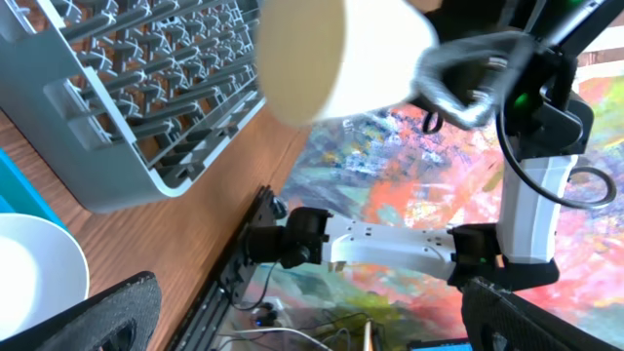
Moving straight along its axis, the tool tip reaches the level of the teal tray @ (22, 200) after 16.3 centimetres.
In the photo, the teal tray @ (22, 200) is found to the left of the gripper.
